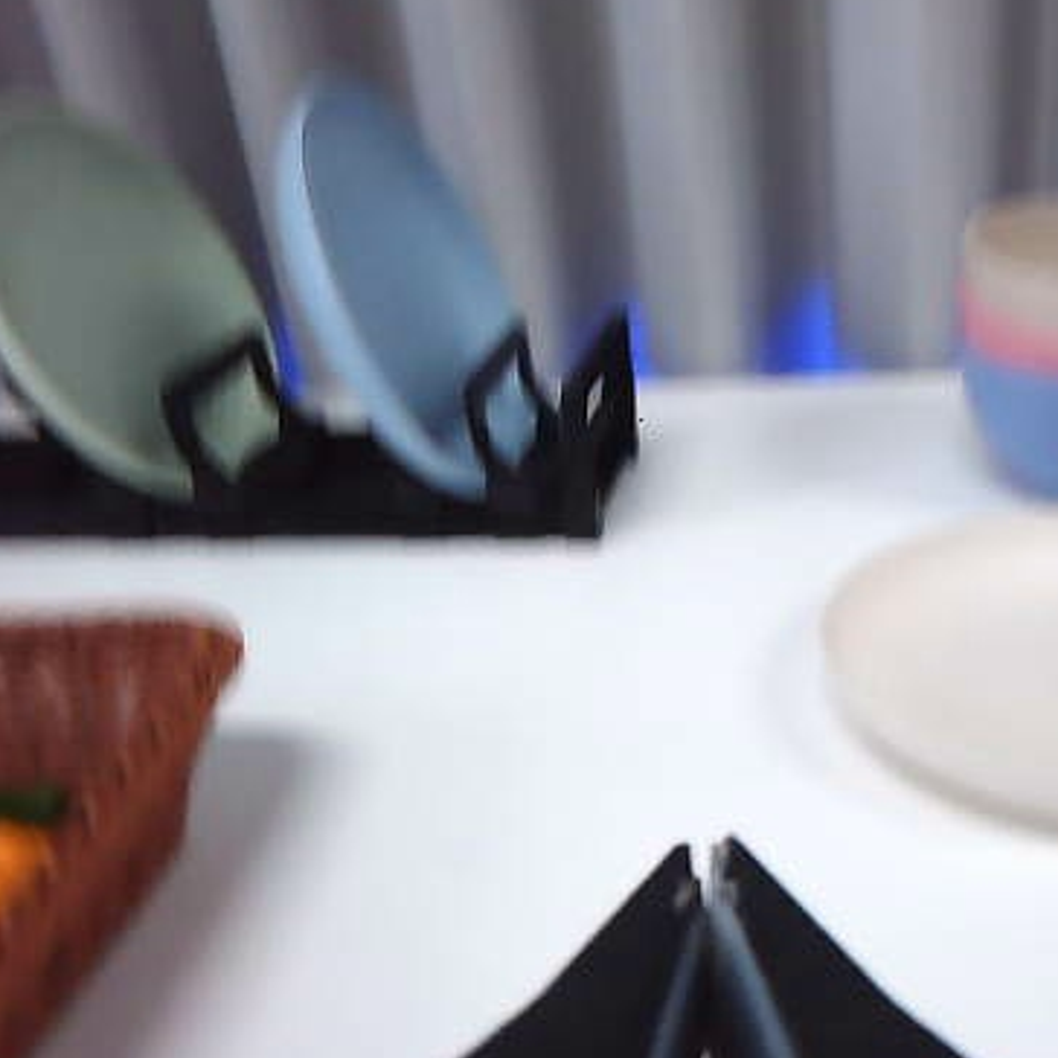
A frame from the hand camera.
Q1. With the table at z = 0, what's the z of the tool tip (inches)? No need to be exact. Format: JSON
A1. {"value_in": 7}

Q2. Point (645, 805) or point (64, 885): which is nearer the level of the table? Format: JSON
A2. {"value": "point (645, 805)"}

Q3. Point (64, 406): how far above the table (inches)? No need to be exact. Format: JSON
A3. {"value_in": 3}

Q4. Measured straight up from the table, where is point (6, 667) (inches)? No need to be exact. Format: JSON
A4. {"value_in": 2}

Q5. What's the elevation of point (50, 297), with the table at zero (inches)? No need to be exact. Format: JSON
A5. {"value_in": 5}

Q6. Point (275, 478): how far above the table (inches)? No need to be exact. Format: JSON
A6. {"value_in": 1}

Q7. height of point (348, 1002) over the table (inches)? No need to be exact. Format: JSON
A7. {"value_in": 0}

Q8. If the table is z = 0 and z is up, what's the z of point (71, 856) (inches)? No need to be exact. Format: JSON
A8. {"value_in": 3}

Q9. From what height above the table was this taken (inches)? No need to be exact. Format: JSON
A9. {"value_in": 10}

